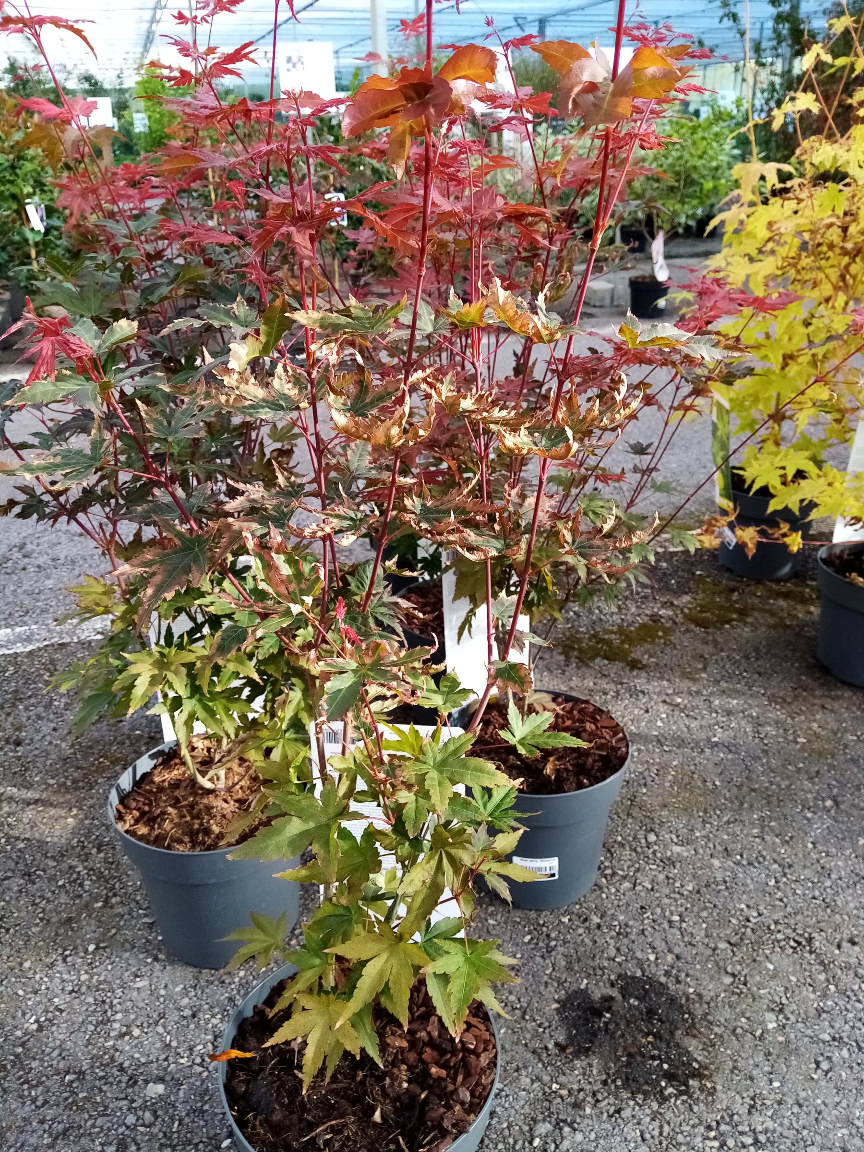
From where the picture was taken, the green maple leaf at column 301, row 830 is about 101.4 cm away.
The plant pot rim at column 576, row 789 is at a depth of 137.8 cm.
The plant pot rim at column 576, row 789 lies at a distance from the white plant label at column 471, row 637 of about 21.4 cm.
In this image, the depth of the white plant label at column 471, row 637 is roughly 137.0 cm.
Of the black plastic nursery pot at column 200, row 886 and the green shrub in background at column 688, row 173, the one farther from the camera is the green shrub in background.
